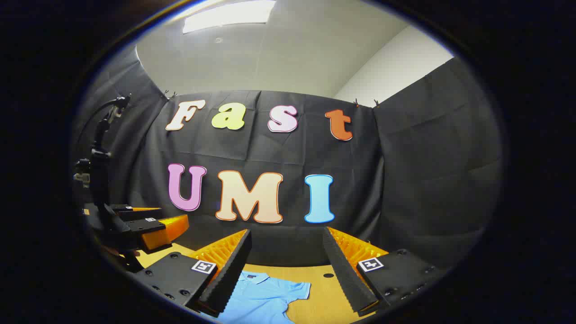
depth reading for the spot at pixel (320, 195)	77.5 cm
farther from viewpoint the spot at pixel (241, 74) vs the spot at pixel (222, 224)	The spot at pixel (241, 74)
camera range to the spot at pixel (295, 85)	251.2 cm
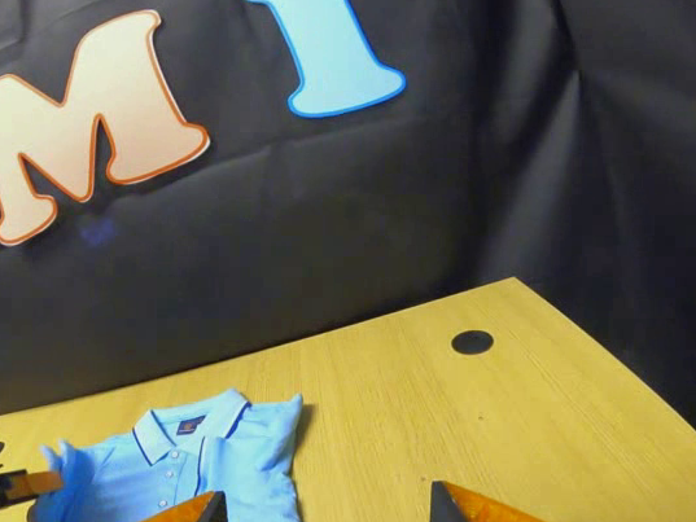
depth reading for the spot at pixel (489, 355)	46.8 cm
farther from viewpoint the spot at pixel (534, 507) vs the spot at pixel (18, 167)	The spot at pixel (18, 167)
camera range to the spot at pixel (420, 429)	37.8 cm
